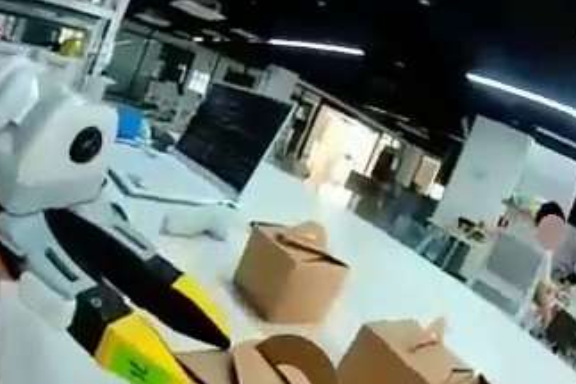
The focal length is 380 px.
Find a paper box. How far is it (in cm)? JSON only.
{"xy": [289, 277], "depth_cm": 40.5}
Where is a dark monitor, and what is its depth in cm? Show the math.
Pixel: (230, 134)
Edge pixels: (206, 172), (255, 93)
Size in pixels = √((255 - 206)² + (172 - 93)²) = 93 px
True size ≈ 22.2 cm
Distance = focal length · true size / size in pixels = 380 · 22.2 / 93 = 90.7 cm
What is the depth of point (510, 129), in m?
4.052
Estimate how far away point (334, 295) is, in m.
0.461
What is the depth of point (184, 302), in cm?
21.3
